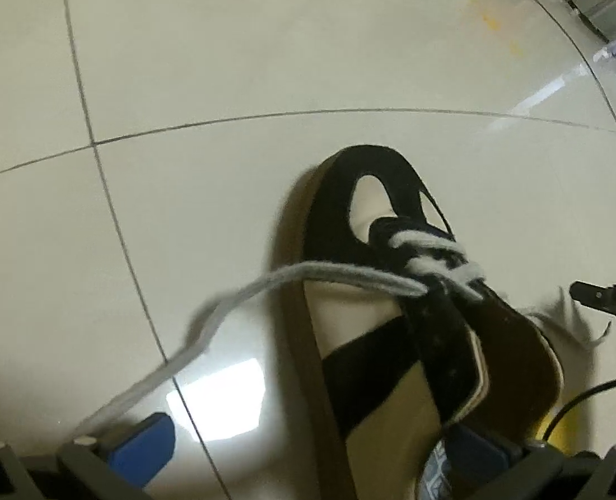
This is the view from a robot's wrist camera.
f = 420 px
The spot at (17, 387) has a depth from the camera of 13.9 centimeters.
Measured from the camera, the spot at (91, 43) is 21.7 centimeters away.
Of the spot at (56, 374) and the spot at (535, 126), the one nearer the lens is the spot at (56, 374).
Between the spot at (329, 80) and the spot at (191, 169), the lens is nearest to the spot at (191, 169).
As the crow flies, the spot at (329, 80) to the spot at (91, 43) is 17.0 centimeters.
